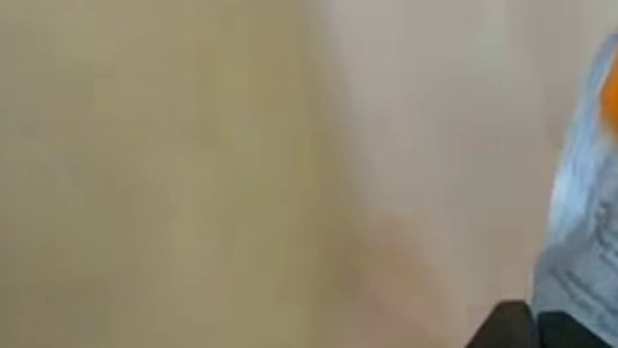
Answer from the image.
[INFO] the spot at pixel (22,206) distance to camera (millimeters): 230
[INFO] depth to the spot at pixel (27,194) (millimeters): 230
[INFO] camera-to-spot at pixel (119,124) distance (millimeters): 224
